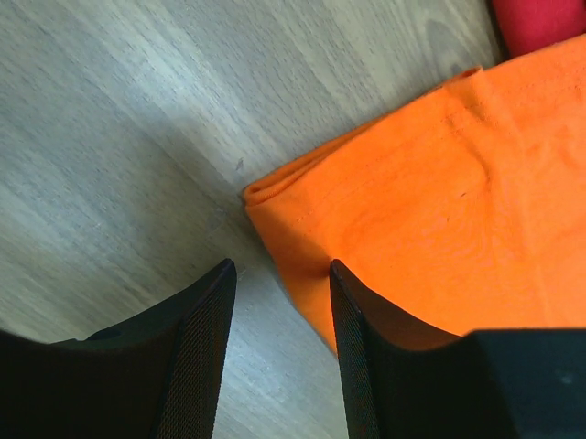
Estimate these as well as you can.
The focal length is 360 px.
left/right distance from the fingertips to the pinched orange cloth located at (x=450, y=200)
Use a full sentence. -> For the fingers to line up with the pinched orange cloth located at (x=450, y=200), the hand should shift 3.1 inches right.
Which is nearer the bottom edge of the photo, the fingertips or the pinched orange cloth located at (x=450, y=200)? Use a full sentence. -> The fingertips are closer to the bottom edge than the pinched orange cloth located at (x=450, y=200).
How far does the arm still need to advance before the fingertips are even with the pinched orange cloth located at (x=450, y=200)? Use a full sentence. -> The fingertips would draw even with the pinched orange cloth located at (x=450, y=200) after a forward move of 1.3 inches.
